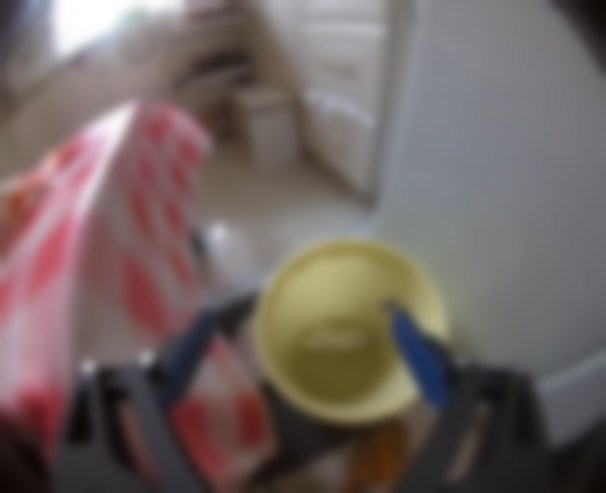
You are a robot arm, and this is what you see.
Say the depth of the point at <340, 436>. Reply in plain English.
It's 33.6 centimetres away.
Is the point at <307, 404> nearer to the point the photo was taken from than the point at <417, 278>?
yes
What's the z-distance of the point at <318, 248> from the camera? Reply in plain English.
Looks like 30.1 centimetres.
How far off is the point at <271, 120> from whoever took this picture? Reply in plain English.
It's roughly 69.1 centimetres from the lens.
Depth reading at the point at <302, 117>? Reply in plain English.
72.2 centimetres from the camera.
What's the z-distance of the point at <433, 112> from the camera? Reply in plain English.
Estimated at 18.8 centimetres.
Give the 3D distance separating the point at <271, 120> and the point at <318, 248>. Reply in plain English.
~59.2 centimetres
